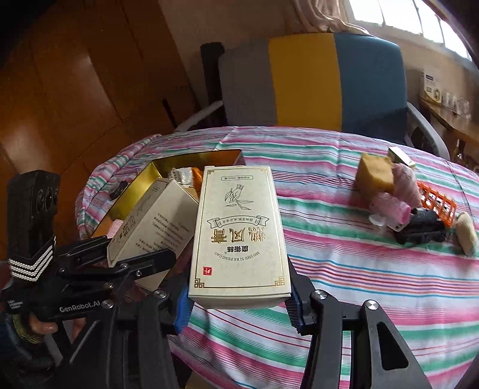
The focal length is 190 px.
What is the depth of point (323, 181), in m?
0.302
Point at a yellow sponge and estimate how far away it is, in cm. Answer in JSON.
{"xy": [374, 177], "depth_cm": 21.3}
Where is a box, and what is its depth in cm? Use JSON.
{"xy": [240, 268], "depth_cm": 9.2}
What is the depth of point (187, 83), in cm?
130.3
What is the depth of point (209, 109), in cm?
99.4
